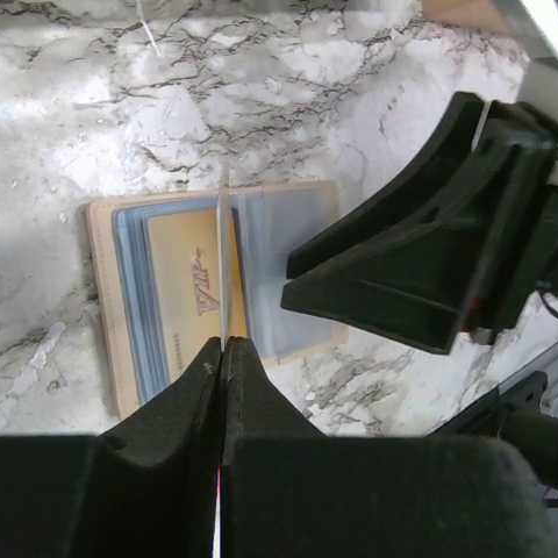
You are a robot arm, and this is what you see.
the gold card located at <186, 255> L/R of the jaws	left
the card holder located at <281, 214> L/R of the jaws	right
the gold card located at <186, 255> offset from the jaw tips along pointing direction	8.5 cm
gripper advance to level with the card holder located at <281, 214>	13.4 cm
